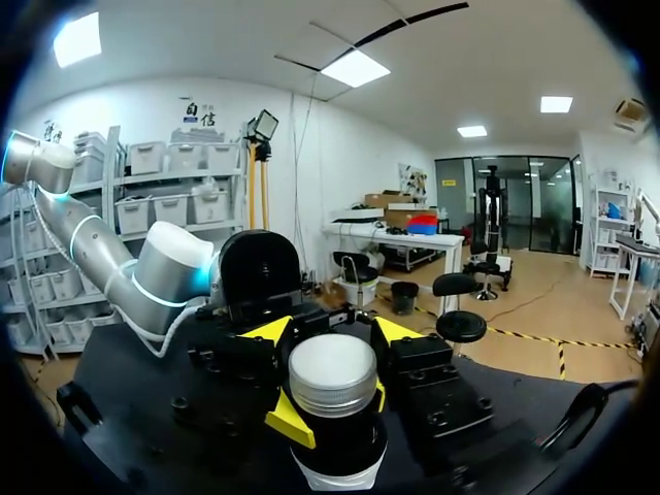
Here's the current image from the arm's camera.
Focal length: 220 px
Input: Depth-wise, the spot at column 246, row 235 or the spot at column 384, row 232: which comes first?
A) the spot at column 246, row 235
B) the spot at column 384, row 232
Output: A)
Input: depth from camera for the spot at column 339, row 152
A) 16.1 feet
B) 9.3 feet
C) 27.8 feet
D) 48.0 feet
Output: B)
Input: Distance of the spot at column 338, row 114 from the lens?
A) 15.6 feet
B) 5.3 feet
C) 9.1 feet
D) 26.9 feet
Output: C)
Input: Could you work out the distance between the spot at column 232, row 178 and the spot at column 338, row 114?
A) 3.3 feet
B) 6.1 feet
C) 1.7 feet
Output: B)
